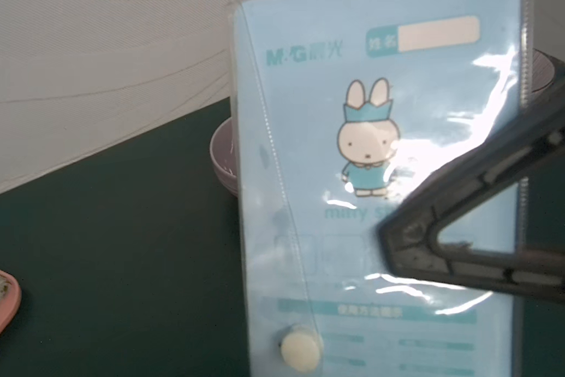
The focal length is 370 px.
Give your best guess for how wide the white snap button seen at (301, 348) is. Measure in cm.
Approximately 1.4 centimetres
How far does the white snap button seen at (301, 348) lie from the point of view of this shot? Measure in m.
Approximately 0.120 metres
